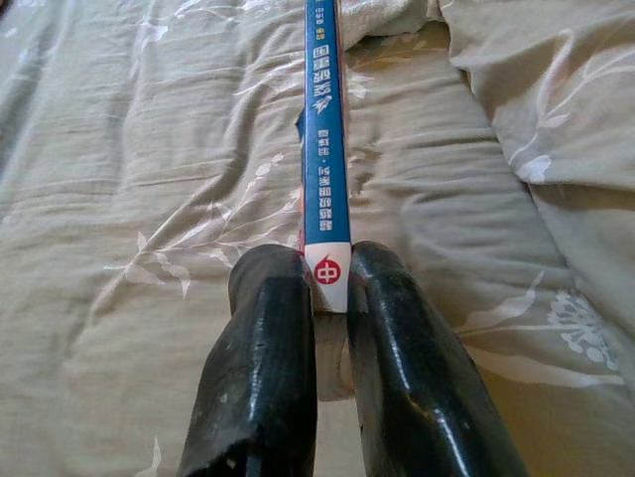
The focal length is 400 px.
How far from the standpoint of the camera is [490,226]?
0.312m

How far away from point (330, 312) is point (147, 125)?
0.437m

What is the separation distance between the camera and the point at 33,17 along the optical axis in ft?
2.015

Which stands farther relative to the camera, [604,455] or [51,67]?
[51,67]

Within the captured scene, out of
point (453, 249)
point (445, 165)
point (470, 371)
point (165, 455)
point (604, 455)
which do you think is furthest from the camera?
point (445, 165)

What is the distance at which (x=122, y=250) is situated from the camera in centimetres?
37.3

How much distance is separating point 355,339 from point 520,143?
11.29 inches

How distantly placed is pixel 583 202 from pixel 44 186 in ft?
1.653

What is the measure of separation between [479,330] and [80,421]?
0.987ft

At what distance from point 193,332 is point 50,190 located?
0.840ft

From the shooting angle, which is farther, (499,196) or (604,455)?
(499,196)

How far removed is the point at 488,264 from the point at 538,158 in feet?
0.278

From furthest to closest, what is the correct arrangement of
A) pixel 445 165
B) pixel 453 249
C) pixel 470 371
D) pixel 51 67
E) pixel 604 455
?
pixel 51 67
pixel 445 165
pixel 453 249
pixel 604 455
pixel 470 371

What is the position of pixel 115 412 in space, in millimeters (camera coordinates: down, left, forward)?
(133, 146, 295)

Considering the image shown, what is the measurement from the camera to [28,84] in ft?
1.743

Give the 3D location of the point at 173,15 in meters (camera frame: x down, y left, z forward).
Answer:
(-0.309, 0.194, 0.554)

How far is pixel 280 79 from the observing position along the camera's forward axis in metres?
0.454

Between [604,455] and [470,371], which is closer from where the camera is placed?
[470,371]

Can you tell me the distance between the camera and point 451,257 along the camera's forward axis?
0.308m

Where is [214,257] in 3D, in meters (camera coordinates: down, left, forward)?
(0.020, 0.085, 0.349)

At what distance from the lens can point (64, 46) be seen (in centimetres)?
56.3

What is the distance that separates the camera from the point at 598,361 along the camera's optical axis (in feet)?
0.813

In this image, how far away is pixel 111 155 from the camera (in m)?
0.444
